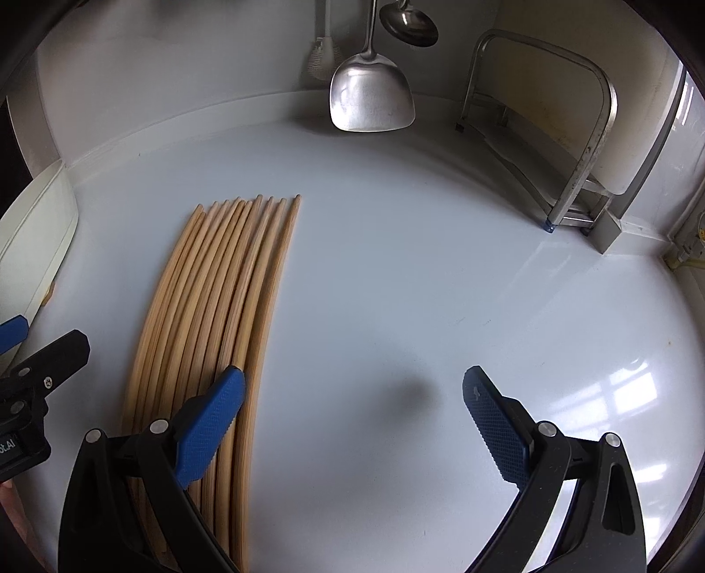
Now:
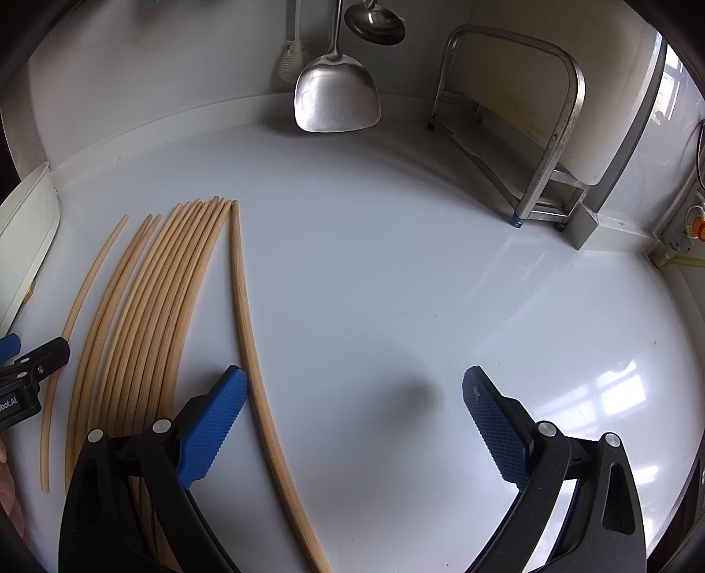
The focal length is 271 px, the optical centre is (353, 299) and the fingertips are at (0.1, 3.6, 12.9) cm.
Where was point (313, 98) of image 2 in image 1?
[349, 97]
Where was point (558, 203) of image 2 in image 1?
[585, 209]
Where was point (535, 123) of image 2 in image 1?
[566, 132]
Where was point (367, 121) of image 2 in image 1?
[402, 121]
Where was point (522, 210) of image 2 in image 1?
[555, 216]
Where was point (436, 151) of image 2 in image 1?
[469, 154]
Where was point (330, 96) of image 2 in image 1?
[366, 96]
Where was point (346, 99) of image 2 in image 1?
[382, 99]
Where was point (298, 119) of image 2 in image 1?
[334, 117]
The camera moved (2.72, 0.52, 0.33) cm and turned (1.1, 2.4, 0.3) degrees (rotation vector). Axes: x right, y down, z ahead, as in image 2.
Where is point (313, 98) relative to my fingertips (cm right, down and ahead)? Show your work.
Match in image 1: (349, 97)
Lens distortion: too large to triangulate
Depth ≈ 22.3 cm
Right of the camera ≈ -4.2 cm
Down from the camera ≈ -20.8 cm
Offset = (right, down, depth) - fingertips = (-4.2, -20.8, 22.3) - (0.1, 3.6, 12.9) = (-4.3, -24.4, 9.4) cm
Between the fingers? no
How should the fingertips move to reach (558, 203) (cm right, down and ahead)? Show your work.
Match in image 1: (585, 209)
Lens distortion: too large to triangulate
Depth ≈ 20.0 cm
Right of the camera ≈ 20.4 cm
Down from the camera ≈ -9.5 cm
Offset = (right, down, depth) - fingertips = (20.4, -9.5, 20.0) - (0.1, 3.6, 12.9) = (20.3, -13.1, 7.1) cm
Between the fingers? no
